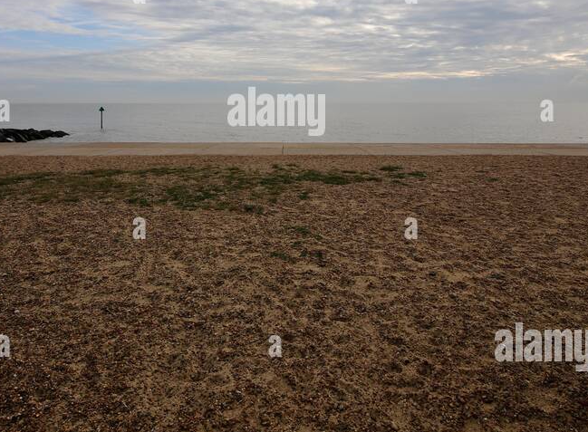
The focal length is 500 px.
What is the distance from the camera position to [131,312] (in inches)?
223

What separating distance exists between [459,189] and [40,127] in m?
51.4

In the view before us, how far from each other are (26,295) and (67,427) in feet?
9.26

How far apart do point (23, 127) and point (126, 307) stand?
55585mm

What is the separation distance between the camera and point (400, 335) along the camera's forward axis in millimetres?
5295

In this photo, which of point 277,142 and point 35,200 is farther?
point 277,142

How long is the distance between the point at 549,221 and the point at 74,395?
342 inches

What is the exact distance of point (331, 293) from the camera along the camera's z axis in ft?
20.7

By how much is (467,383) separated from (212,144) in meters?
20.7

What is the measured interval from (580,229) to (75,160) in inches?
601

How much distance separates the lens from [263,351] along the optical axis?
196 inches

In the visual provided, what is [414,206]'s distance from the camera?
10981 millimetres

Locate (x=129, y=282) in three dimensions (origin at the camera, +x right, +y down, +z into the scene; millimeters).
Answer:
(-2146, 818, 6546)

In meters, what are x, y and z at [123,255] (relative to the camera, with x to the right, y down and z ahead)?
(-2.57, 0.56, 7.54)

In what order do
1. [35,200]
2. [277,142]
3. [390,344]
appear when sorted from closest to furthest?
[390,344] → [35,200] → [277,142]

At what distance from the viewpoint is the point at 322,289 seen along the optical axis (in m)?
6.44

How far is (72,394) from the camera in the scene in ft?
13.7

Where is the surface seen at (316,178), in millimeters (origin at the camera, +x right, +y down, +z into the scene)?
(603, -1122, 14272)

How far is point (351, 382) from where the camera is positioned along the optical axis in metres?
4.47

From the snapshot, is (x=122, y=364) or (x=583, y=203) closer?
(x=122, y=364)

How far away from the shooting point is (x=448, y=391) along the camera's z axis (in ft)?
14.3

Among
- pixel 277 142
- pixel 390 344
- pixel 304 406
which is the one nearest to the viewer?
pixel 304 406

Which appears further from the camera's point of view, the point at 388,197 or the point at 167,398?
the point at 388,197
